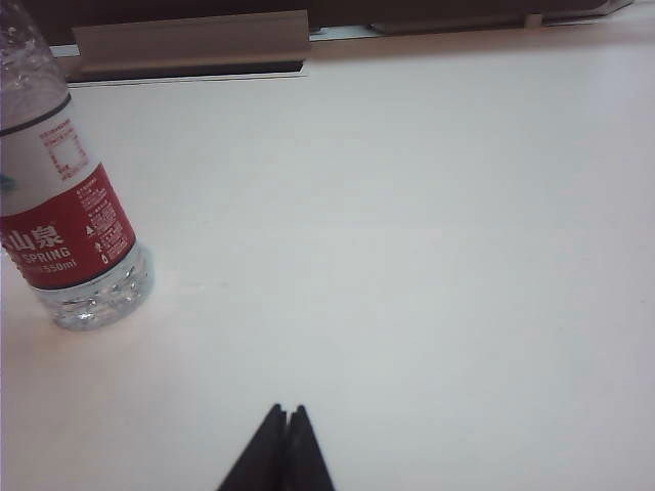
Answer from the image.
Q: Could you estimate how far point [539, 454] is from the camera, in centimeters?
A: 20 centimeters
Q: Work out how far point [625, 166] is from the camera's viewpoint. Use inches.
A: 15 inches
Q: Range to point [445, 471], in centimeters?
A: 20 centimeters
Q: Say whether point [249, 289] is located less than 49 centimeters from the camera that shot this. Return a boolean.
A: true
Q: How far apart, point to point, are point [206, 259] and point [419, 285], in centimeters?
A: 15 centimeters
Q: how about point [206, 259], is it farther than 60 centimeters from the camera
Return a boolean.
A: false
